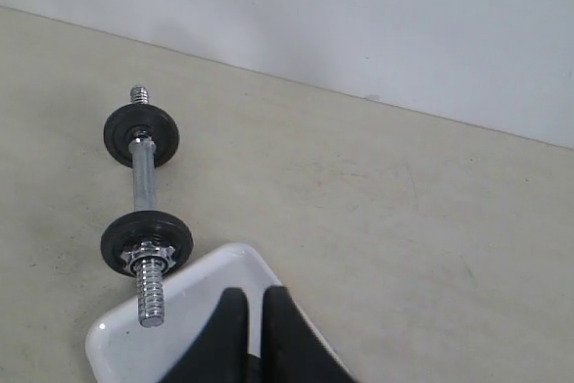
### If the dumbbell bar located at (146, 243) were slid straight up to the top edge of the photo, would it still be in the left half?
Yes

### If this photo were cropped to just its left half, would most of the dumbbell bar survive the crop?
Yes

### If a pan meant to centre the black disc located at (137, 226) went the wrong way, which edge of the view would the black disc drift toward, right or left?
Left

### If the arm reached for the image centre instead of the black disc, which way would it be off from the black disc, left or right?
Right

